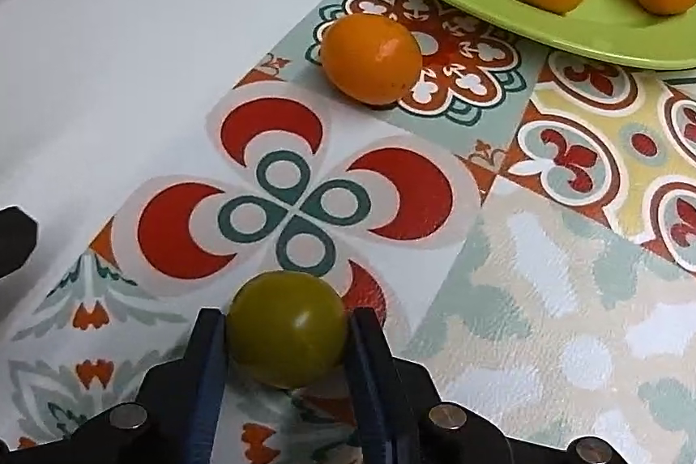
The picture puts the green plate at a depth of 17.3 centimeters.
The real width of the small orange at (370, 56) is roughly 3.4 centimeters.
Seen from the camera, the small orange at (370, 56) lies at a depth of 15.5 centimeters.
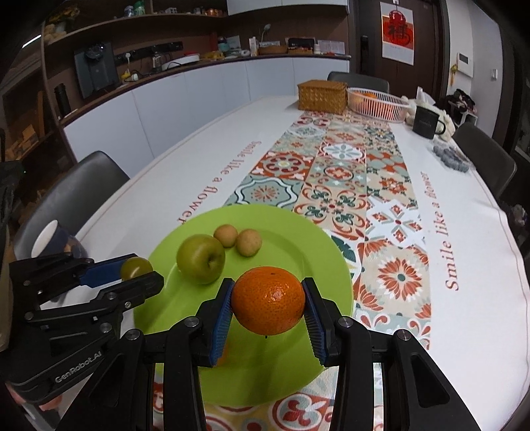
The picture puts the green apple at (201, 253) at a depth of 17.7 centimeters.
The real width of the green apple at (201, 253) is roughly 4.7 centimeters.
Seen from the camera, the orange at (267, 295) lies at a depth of 9.5 centimeters.
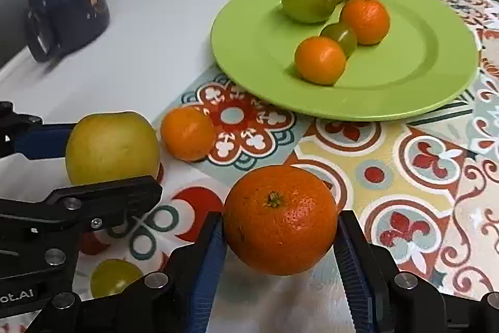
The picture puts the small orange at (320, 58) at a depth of 20.1 centimeters.
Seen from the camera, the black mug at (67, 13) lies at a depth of 26.4 centimeters.
